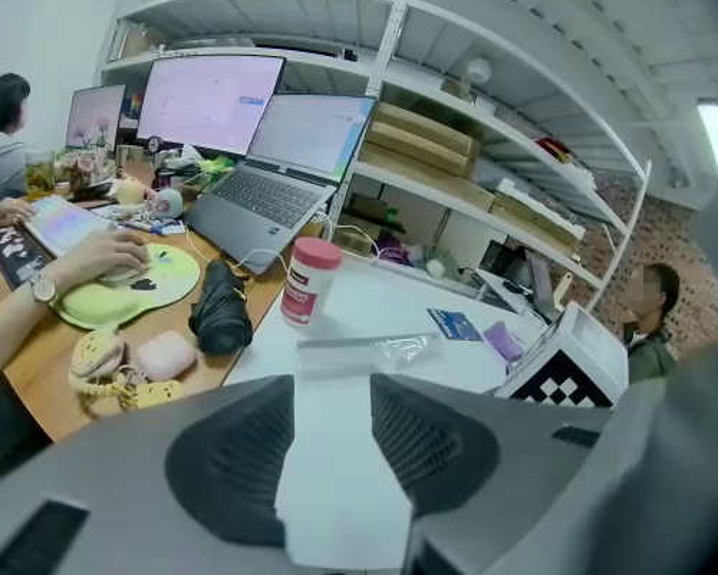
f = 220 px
larger camera distance the spot at column 407, row 120 or the spot at column 181, row 104 ... the spot at column 407, row 120
closest to lens, the spot at column 313, row 373 or the spot at column 375, row 85 ... the spot at column 313, row 373
the spot at column 173, row 127 depth estimate ... 475 millimetres
lens-to-spot at column 240, row 259 distance ... 363 millimetres
